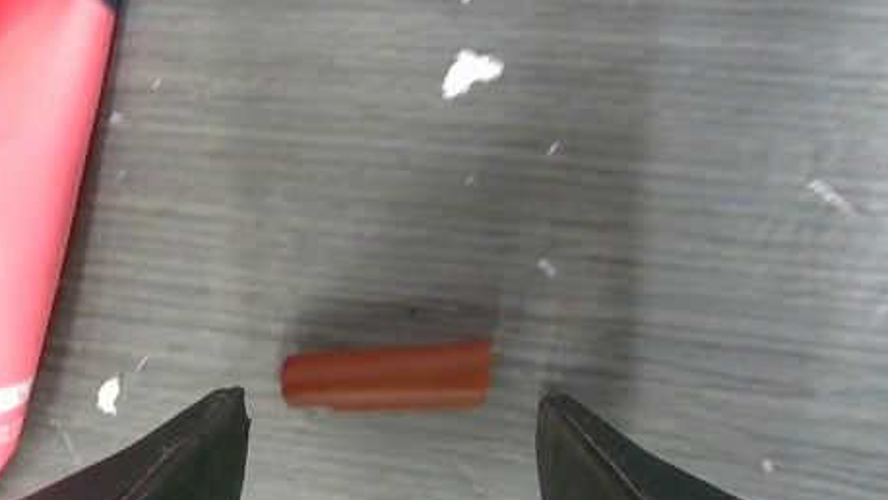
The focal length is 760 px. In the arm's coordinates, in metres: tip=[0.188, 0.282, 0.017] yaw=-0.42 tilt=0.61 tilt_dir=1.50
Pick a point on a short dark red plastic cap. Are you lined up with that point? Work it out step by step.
Short dark red plastic cap: pixel (384, 375)
Going straight down, the gripper lands at: (391, 407)
Offset right in the picture ≈ -0.002 m
Offset up in the picture ≈ 0.006 m
Picture right, in the arm's axes = (cos(yaw), sin(yaw)) = (cos(-0.42), sin(-0.42)) = (0.913, -0.408)
Picture up, in the arm's axes = (-sin(yaw), cos(yaw)) = (0.408, 0.913)
Move = offset right × picture right + offset up × picture up = -0.002 × (0.913, -0.408) + 0.006 × (0.408, 0.913) = (0.001, 0.006) m
New position = tip + move = (0.188, 0.282) + (0.001, 0.006) = (0.189, 0.288) m
Length of the move = √(0.001² + 0.006²) = 0.006 m
Lined up (within 0.02 m)? 0.006 < 0.02, so yes
